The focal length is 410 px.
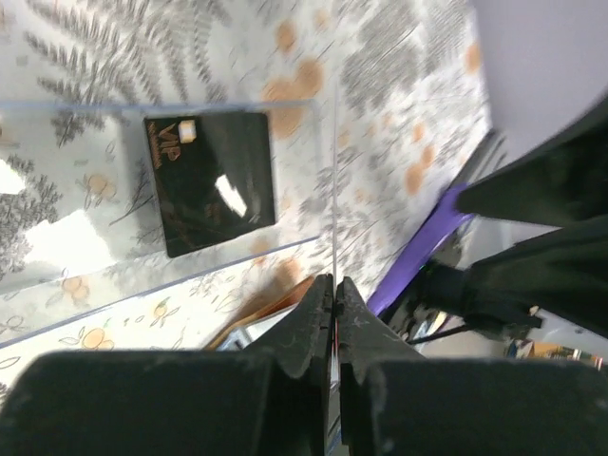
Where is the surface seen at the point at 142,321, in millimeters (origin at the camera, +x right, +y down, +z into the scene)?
(-106, 62, 279)

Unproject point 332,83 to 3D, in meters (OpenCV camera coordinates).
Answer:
(0.027, -0.132, 0.372)

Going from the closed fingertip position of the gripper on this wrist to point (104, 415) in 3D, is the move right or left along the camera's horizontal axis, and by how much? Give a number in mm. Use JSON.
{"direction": "left", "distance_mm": 26}

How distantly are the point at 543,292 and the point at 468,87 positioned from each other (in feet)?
1.570

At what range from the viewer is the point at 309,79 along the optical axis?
35.2cm

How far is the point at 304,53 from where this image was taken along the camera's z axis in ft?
1.132

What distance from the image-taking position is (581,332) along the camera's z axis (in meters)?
0.380

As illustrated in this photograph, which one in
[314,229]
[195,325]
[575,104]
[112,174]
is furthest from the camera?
[575,104]

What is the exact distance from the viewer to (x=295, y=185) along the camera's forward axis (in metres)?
0.359

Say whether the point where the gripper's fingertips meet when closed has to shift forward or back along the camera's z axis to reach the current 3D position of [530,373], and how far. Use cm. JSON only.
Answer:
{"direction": "back", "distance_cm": 11.7}

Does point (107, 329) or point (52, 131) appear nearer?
point (52, 131)

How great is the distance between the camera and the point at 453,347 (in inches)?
25.15

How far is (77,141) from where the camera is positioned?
0.781 feet

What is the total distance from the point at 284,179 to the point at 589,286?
241 mm

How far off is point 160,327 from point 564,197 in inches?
10.43

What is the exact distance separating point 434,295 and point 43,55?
1.465 feet

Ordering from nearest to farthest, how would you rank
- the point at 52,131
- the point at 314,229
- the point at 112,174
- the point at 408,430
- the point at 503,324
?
1. the point at 408,430
2. the point at 52,131
3. the point at 112,174
4. the point at 314,229
5. the point at 503,324

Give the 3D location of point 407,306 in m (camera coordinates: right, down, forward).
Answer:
(0.130, 0.098, 0.503)

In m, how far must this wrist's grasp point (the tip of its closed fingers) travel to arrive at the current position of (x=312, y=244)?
0.235

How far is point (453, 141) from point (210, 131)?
0.396 metres

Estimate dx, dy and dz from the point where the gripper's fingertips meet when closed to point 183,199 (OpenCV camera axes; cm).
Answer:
(-8.5, -3.8, 11.4)

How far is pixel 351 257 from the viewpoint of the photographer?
428mm

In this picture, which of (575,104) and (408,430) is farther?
(575,104)

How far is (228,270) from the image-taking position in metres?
0.322

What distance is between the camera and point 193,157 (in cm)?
26.3

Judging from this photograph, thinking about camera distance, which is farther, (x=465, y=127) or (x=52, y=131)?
(x=465, y=127)

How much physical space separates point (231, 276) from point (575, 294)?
23.6 cm
